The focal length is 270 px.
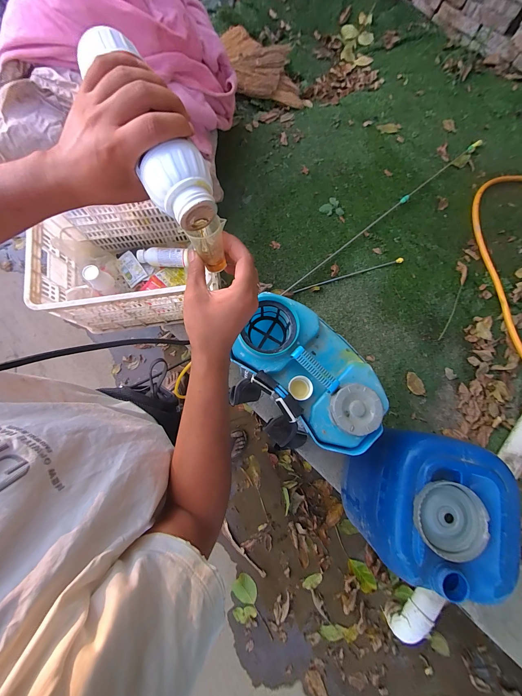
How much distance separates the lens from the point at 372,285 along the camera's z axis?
112.9 centimetres

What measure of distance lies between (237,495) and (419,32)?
2656mm

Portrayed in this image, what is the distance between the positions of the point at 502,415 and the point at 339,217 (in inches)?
41.40

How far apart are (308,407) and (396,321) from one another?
2.478ft

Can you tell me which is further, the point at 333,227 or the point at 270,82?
the point at 270,82

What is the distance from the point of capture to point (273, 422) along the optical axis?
2.146ft

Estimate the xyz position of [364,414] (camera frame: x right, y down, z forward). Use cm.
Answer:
(19.8, 12.7, 51.5)

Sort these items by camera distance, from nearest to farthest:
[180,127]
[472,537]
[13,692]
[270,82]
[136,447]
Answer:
[13,692] < [180,127] < [136,447] < [472,537] < [270,82]

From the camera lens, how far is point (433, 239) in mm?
1184

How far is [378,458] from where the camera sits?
0.675m

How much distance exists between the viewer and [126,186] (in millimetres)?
286

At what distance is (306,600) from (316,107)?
7.810 ft

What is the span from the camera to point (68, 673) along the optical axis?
0.139m

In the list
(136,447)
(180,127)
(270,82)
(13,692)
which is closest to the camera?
(13,692)

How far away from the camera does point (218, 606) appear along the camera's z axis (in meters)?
0.235

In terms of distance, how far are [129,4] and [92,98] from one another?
957mm

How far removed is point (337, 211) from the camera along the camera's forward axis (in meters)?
1.198

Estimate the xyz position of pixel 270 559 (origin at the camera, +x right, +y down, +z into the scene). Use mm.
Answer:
(44, 968, 1231)

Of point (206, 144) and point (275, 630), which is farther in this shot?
point (275, 630)

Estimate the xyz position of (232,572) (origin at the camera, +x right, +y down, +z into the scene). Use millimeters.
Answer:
(-127, 1009, 1211)

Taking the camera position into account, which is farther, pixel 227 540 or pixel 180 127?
pixel 227 540

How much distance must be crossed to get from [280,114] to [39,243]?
4.154 feet

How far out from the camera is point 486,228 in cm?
123.2
